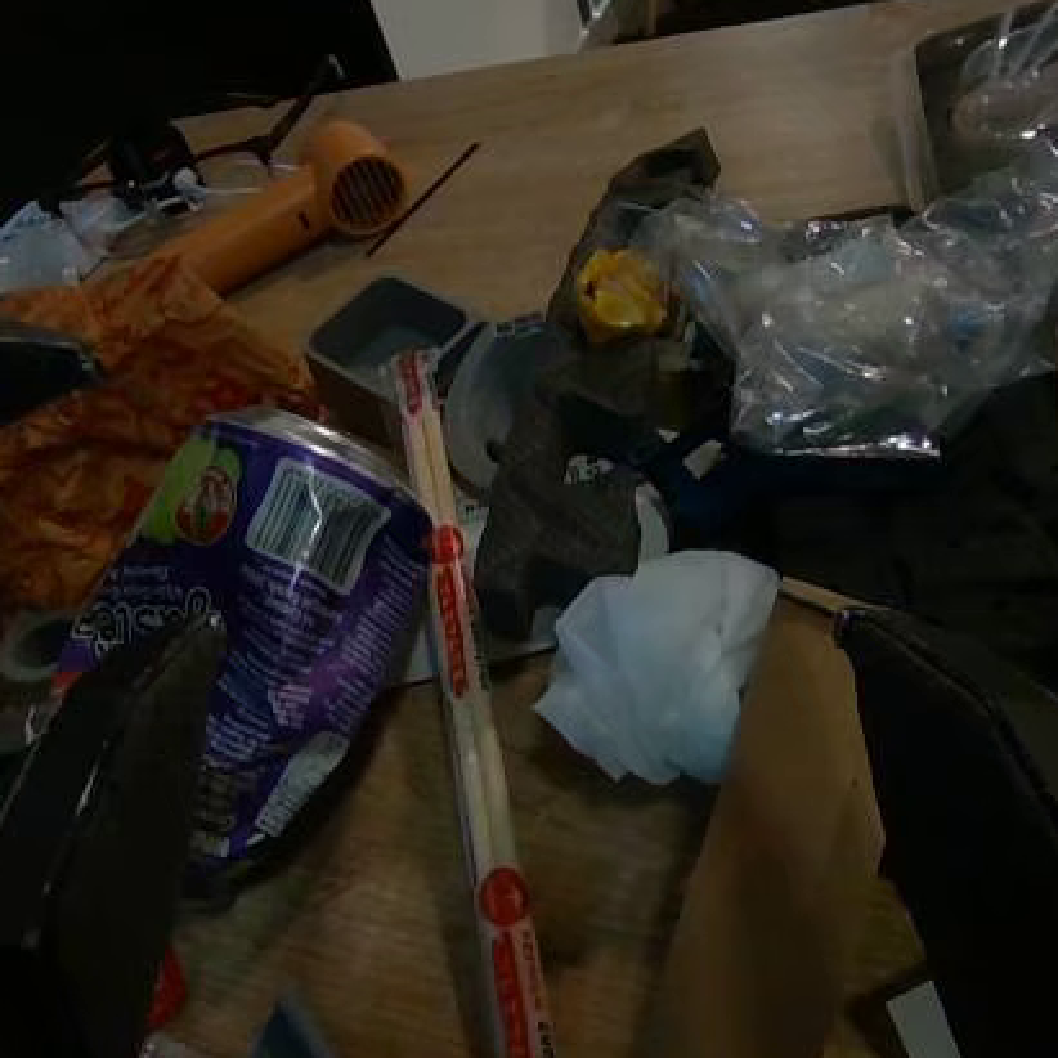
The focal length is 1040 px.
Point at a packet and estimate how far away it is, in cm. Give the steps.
Position in the image: (248, 611)
Opposite edges: (117, 561), (366, 712)
Size in the image = √((366 − 117)² + (712 − 561)²) = 291 px
Real size ≈ 6.5 cm
Distance from the camera = focal length × real size ÷ size in the image = 1040 × 6.5 ÷ 291 = 23.2 cm
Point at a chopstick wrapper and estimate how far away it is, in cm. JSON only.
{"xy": [469, 737], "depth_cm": 22.1}
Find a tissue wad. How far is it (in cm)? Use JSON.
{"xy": [657, 665], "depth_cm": 19.0}
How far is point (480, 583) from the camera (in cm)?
22.3
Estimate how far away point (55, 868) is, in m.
0.067
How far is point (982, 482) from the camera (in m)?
0.204
